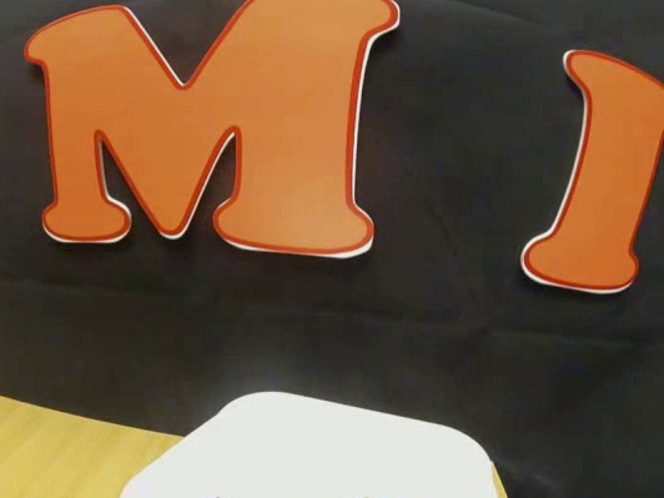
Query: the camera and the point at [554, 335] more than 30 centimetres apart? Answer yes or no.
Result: Yes
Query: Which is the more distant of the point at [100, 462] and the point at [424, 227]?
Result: The point at [100, 462]
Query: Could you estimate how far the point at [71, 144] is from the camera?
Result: Approximately 31.8 centimetres
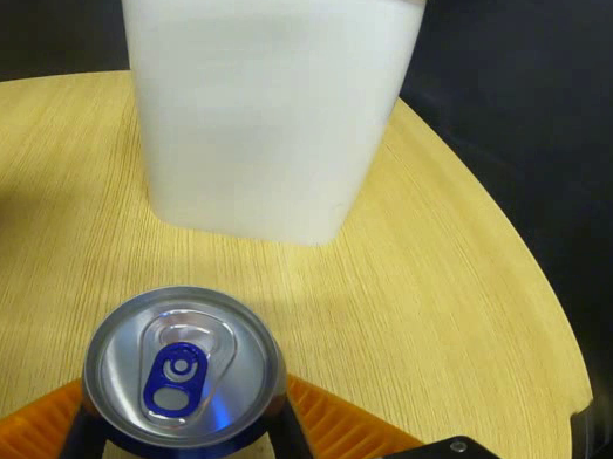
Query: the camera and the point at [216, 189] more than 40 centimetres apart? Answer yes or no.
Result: No
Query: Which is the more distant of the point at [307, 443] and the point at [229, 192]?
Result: The point at [229, 192]
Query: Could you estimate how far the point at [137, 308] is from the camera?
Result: Approximately 11.0 centimetres
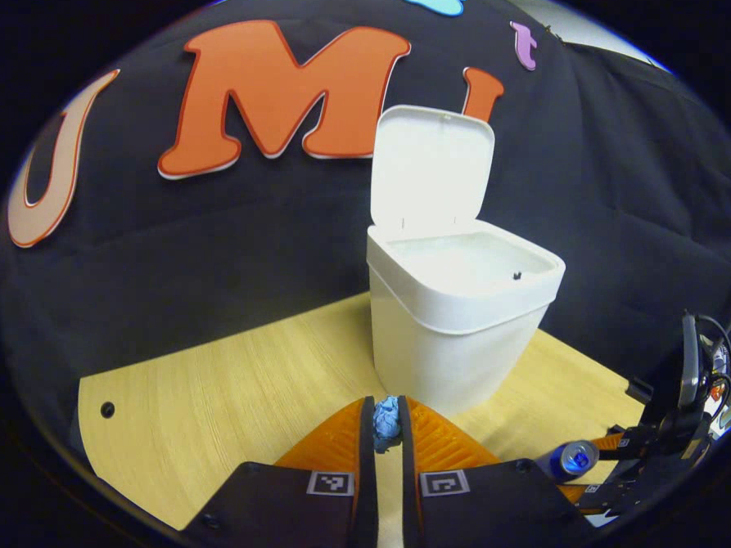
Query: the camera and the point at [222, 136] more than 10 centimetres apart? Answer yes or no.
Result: Yes
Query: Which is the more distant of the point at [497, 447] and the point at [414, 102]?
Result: The point at [414, 102]
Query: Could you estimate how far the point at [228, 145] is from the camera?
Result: Approximately 29.2 centimetres
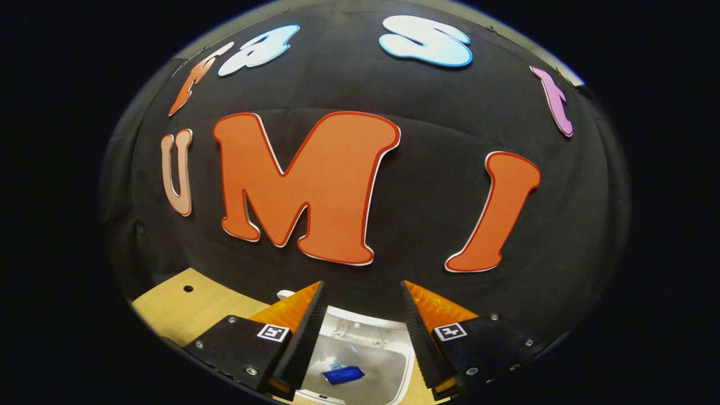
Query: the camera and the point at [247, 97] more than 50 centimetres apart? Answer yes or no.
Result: No
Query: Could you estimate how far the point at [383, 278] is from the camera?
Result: Approximately 33.8 centimetres
